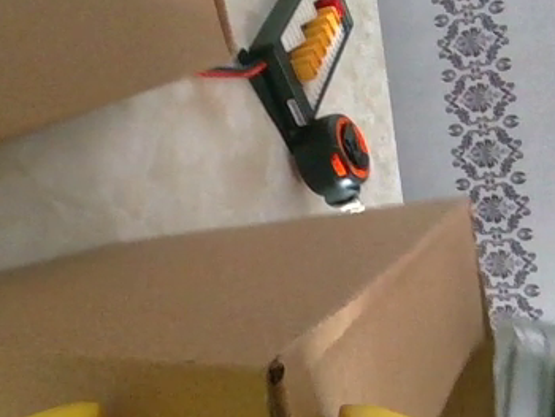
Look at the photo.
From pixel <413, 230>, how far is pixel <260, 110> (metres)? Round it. 0.26
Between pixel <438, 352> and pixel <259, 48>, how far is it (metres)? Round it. 0.28
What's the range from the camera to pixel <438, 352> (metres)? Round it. 0.15
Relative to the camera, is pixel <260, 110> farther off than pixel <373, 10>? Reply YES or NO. NO
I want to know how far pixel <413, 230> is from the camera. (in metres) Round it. 0.16
